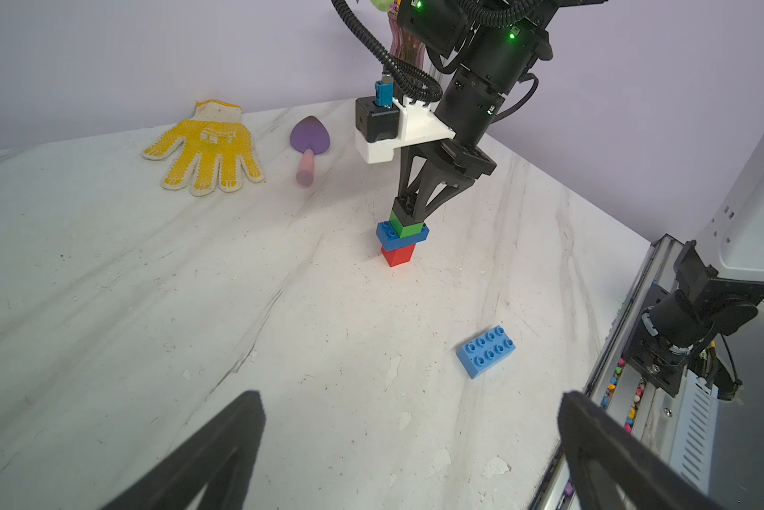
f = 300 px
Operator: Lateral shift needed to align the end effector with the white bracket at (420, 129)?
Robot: Right 0.3cm
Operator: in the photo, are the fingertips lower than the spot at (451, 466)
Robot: No
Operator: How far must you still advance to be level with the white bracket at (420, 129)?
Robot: Approximately 23.3cm
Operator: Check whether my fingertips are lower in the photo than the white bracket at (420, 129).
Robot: Yes
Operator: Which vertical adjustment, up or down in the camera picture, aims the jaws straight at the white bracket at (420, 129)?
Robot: Up
